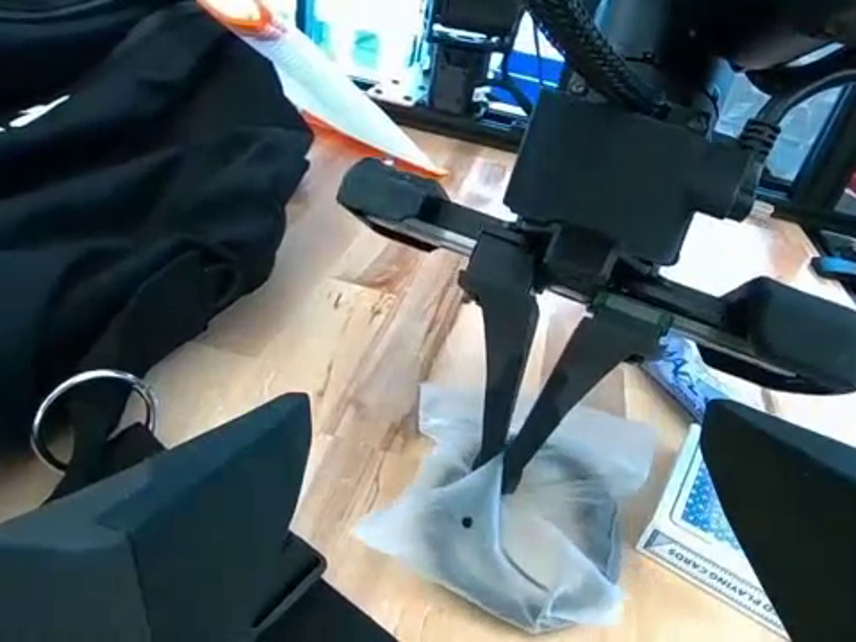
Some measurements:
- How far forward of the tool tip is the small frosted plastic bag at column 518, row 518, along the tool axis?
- About 87mm
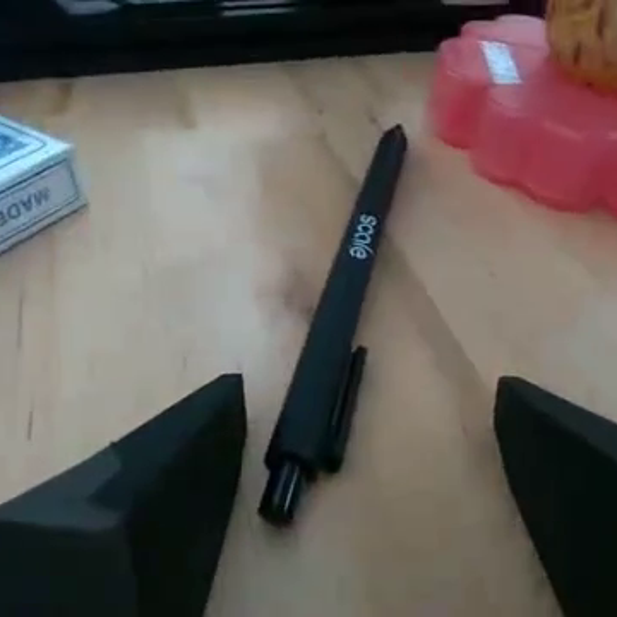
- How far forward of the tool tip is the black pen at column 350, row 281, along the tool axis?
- About 25mm
